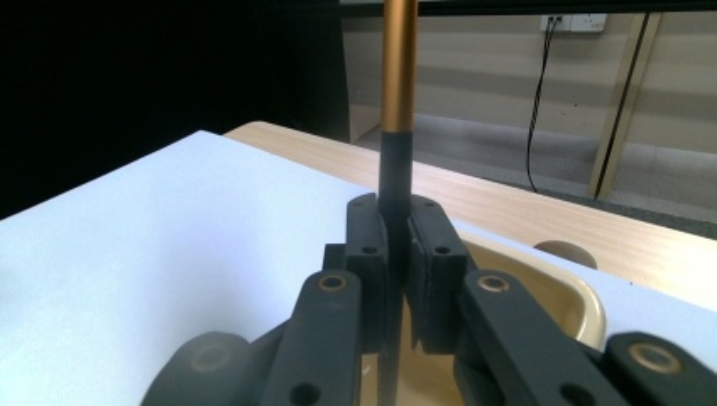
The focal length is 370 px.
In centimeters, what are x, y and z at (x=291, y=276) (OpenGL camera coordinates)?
(-5.4, -6.0, -29.7)

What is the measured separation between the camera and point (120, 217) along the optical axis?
0.409 meters

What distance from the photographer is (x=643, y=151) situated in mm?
1229

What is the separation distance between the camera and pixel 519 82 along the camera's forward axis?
126.3 cm

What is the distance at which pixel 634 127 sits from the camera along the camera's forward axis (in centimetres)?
113.9

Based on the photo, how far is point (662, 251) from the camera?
0.952 ft

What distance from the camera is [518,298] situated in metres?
0.065

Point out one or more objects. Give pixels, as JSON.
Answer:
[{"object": "upright brush", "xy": [398, 102]}]

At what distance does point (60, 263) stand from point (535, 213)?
46.1 centimetres

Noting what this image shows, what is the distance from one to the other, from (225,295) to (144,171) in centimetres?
30.4

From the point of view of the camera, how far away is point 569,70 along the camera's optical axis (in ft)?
3.787

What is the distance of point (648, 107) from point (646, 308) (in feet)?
3.794

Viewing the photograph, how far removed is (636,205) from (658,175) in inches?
4.74

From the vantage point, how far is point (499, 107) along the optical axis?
1356 mm

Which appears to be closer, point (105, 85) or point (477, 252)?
point (477, 252)

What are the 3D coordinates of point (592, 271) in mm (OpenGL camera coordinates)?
(167, -50, -260)

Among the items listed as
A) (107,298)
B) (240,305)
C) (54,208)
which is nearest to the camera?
(240,305)

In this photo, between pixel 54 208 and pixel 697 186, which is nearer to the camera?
pixel 54 208
